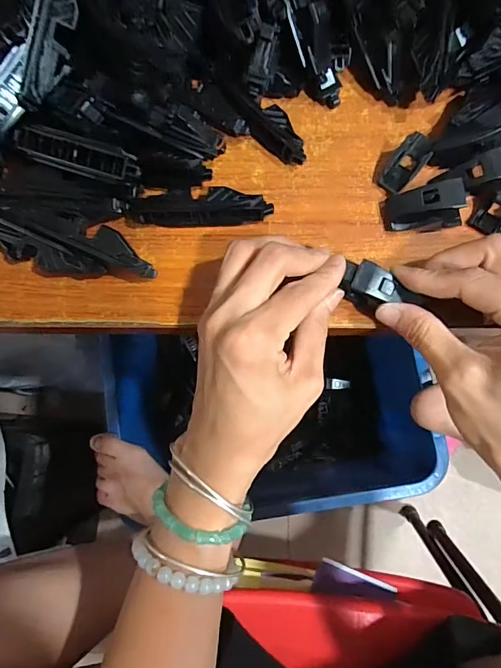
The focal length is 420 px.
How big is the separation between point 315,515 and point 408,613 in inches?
15.87

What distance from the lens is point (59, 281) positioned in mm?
257

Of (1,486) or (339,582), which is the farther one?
(339,582)

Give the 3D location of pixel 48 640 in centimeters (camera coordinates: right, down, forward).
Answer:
(-13.0, 19.8, 27.3)

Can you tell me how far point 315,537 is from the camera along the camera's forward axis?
0.78m

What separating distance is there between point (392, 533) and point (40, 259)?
77.4cm

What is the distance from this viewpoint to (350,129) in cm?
26.4

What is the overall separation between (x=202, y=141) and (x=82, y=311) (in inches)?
4.80

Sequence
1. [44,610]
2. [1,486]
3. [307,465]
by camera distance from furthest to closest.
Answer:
[307,465]
[1,486]
[44,610]

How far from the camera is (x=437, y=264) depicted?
223 millimetres

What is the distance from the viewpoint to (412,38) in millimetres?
245

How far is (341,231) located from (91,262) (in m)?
0.15

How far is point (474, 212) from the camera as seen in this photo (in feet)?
0.82

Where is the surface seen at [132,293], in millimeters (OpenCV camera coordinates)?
(-71, -24, 252)

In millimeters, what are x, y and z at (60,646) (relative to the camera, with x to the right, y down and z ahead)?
(-125, 205, 277)

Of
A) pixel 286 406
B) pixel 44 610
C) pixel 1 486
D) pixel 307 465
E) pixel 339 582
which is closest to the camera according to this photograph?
pixel 286 406

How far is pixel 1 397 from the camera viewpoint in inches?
34.06

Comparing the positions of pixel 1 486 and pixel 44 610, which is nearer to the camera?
pixel 44 610

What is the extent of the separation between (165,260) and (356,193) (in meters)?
0.12

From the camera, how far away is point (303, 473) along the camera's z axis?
25.93 inches

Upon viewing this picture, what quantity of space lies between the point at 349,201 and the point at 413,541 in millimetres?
699

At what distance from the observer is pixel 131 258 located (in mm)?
239
